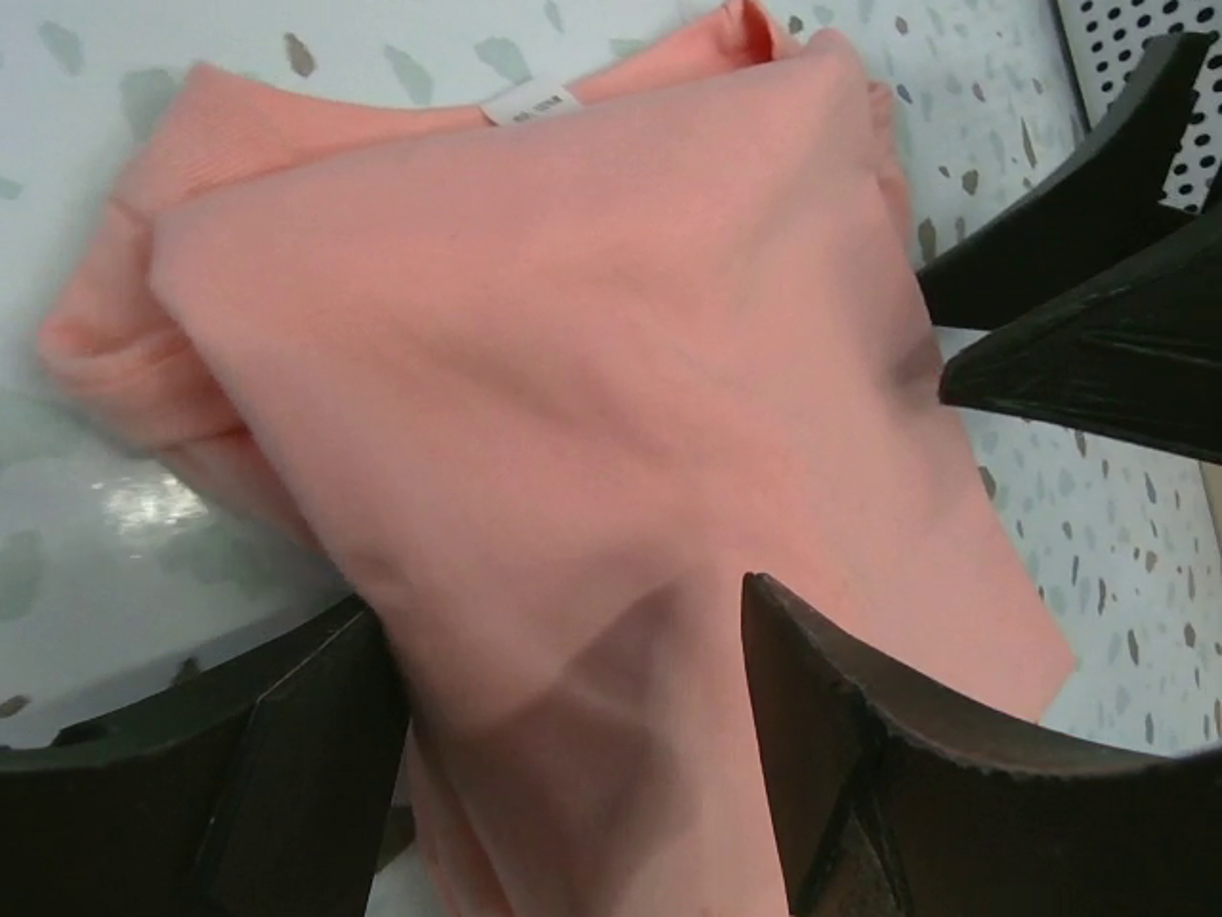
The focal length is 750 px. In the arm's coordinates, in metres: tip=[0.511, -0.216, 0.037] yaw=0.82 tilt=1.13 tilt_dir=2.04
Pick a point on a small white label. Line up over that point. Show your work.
Small white label: pixel (541, 96)
Going straight down, the gripper lands at: (582, 587)
Offset right in the picture ≈ -0.001 m
Offset up in the picture ≈ 0.121 m
Picture right, in the arm's axes = (cos(yaw), sin(yaw)) = (cos(0.82), sin(0.82)) = (0.682, 0.731)
Picture up, in the arm's axes = (-sin(yaw), cos(yaw)) = (-0.731, 0.682)
Move = offset right · picture right + offset up · picture up = -0.001 · (0.682, 0.731) + 0.121 · (-0.731, 0.682) = (-0.089, 0.082) m
Target = tip + move = (0.511, -0.216) + (-0.089, 0.082) = (0.422, -0.134) m
Distance to move = √((-0.089)² + 0.082²) = 0.121 m
Lined up before moving (within 0.02 m)? 0.121 ≥ 0.02, so no
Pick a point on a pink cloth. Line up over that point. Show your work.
Pink cloth: pixel (583, 367)
Going straight down, the gripper lands at: (582, 587)
Offset right in the picture ≈ -0.005 m
Offset up in the picture ≈ 0.043 m
Picture right, in the arm's axes = (cos(yaw), sin(yaw)) = (cos(0.82), sin(0.82)) = (0.682, 0.731)
Picture up, in the arm's axes = (-sin(yaw), cos(yaw)) = (-0.731, 0.682)
Move = offset right · picture right + offset up · picture up = -0.005 · (0.682, 0.731) + 0.043 · (-0.731, 0.682) = (-0.035, 0.026) m
Target = tip + move = (0.511, -0.216) + (-0.035, 0.026) = (0.476, -0.190) m
Distance to move = √((-0.035)² + 0.026²) = 0.044 m
Lined up before moving (within 0.02 m)? 0.044 ≥ 0.02, so no
